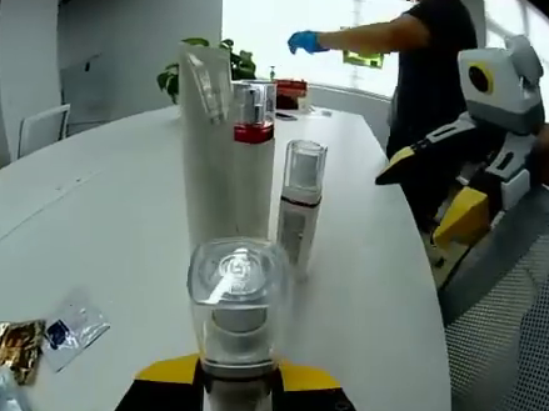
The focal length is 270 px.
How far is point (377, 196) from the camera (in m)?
0.403
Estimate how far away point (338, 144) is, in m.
0.693
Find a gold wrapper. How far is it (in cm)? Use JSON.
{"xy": [18, 342], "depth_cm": 16.1}
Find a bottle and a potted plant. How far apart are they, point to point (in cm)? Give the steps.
Bottle: pixel (303, 176), depth ≈ 17.9 cm
Potted plant: pixel (243, 68), depth ≈ 78.8 cm
Offset in the image plane ≈ 58.2 cm
Depth offset = 78.8 − 17.9 = 60.9 cm
Straight-line distance = √(offset in the image plane² + depth offset²) = √(58.2² + 60.9²) = 84.2 cm
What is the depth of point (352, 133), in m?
0.878
